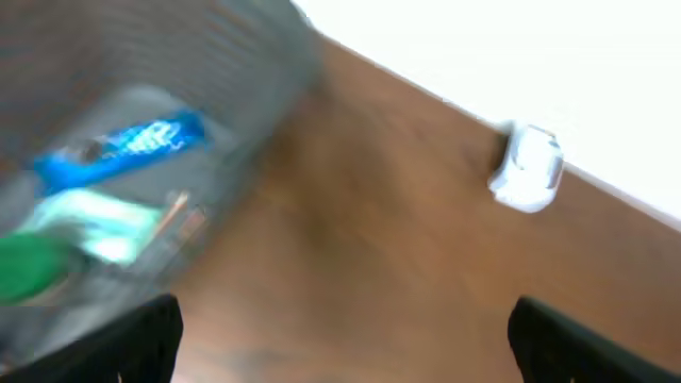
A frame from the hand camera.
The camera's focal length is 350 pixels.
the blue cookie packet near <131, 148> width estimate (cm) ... 6
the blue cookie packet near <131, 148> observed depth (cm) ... 44
